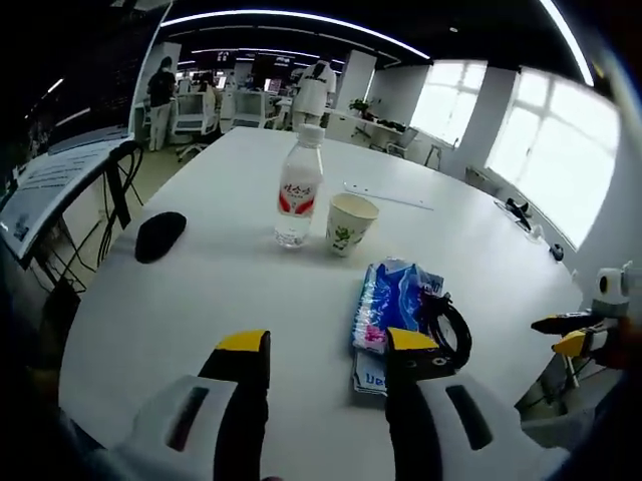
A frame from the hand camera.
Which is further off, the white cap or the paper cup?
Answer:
the paper cup
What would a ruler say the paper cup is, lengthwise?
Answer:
0.090m
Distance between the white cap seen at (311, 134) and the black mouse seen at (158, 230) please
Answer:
0.252m
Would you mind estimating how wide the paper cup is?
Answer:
0.058m
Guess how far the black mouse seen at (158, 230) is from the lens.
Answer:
0.235m
